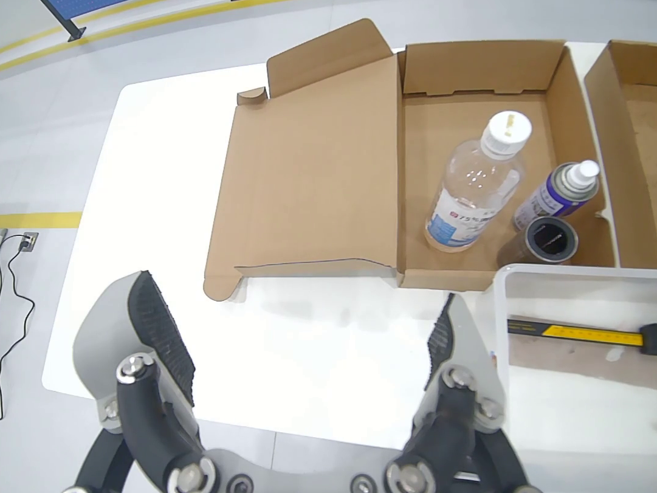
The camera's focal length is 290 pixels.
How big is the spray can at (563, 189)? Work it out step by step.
Real size ~ 10.6 cm
Endpoints: (515, 226), (597, 165)
Size in the image = sqrt((597 - 515)**2 + (226 - 165)**2) = 102 px
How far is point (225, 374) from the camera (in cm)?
39.2
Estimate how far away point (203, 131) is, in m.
0.500
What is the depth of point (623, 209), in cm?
32.3
